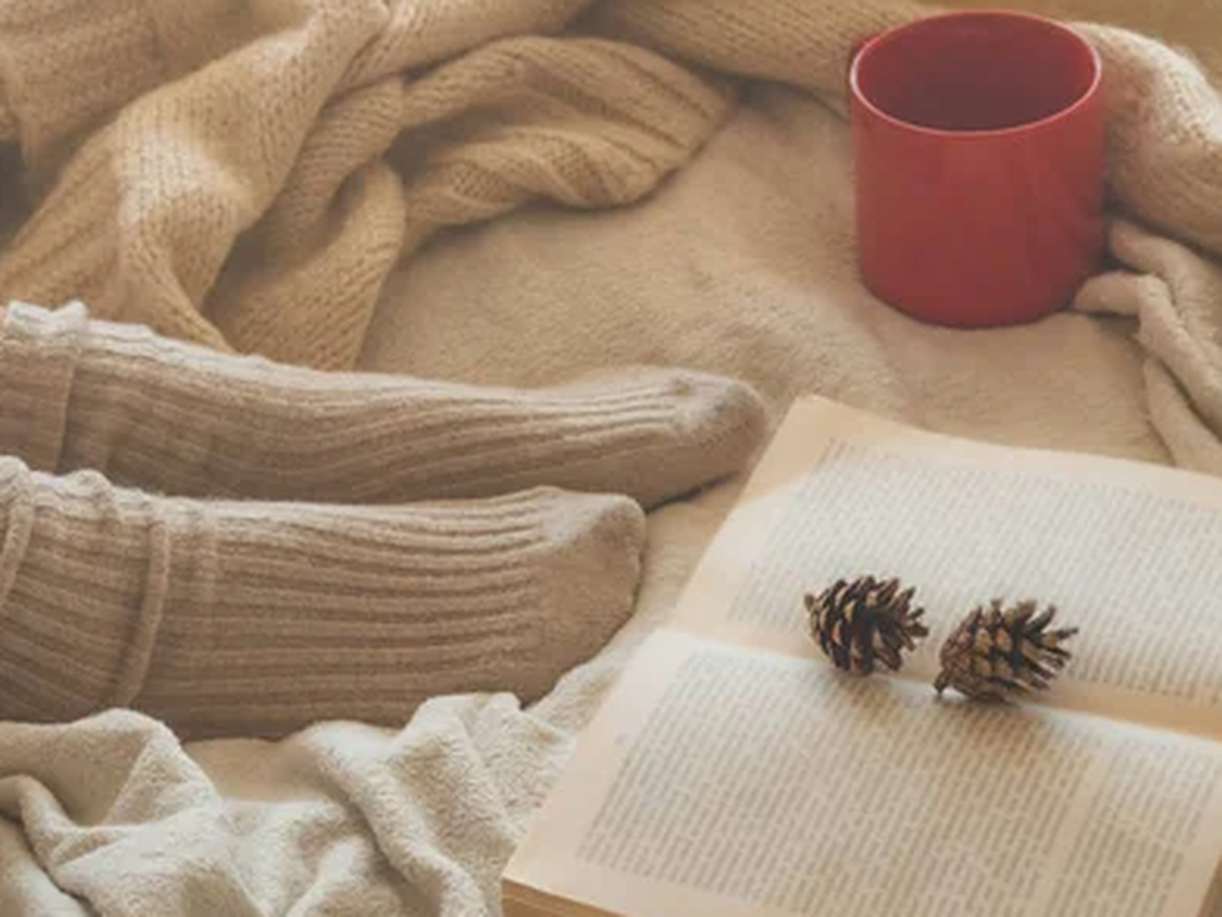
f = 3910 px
The red coffee cup: how wide? I need it in cm. Format: JSON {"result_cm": 8.4}
The pine cone at <865, 622>: how wide? I need it in cm. Format: JSON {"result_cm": 2.9}
Which one is deeper in the image, the book page at <893, 834> or the red coffee cup? Format: JSON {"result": "red coffee cup"}
